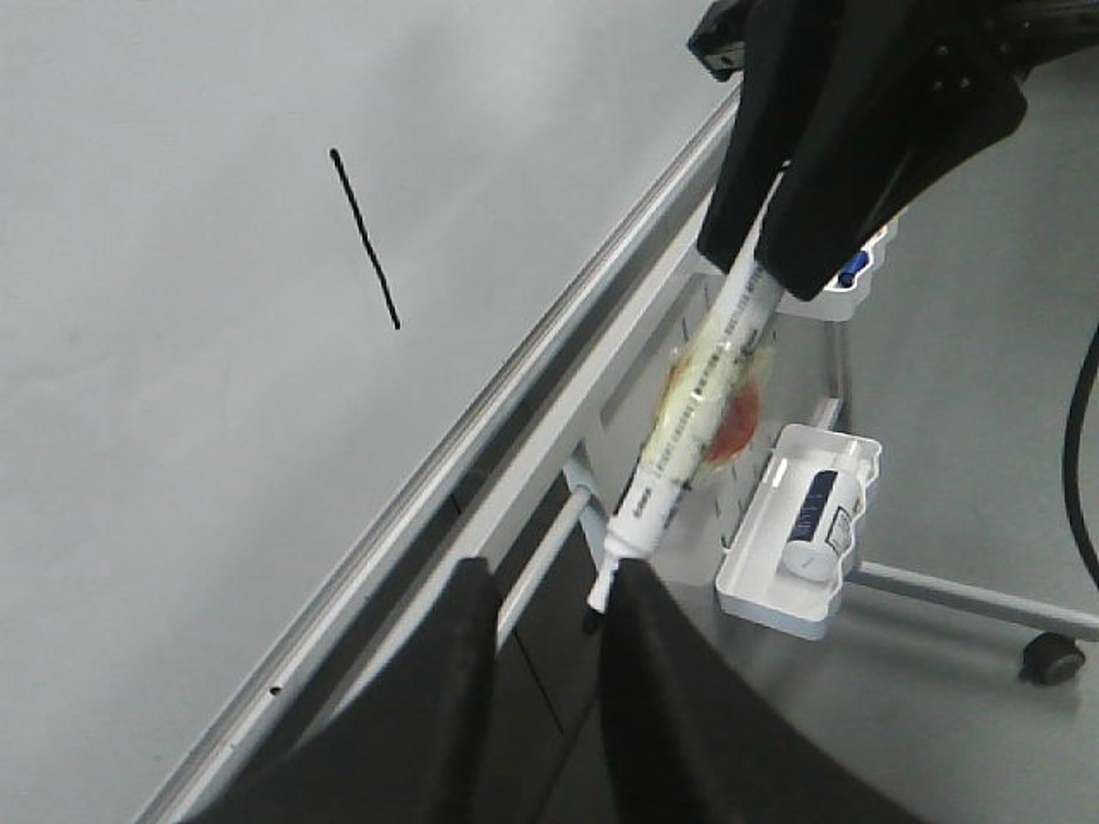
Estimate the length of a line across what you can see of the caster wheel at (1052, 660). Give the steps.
Physical span ≈ 5.9 cm
Endpoints: (1048, 685), (1057, 635)
Span in the image = √((1057 − 1048)² + (685 − 635)²) = 51 px
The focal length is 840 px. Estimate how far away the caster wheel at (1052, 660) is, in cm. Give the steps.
Distance from the camera = focal length × physical span / span in the image = 840 × 5.9 / 51 = 97.2 cm
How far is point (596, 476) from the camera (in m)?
0.429
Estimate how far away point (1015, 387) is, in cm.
132.6
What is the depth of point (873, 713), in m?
1.017
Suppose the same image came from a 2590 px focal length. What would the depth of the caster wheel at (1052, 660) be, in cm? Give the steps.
Distance from the camera = focal length × physical span / span in the image = 2590 × 5.9 / 51 = 299.6 cm
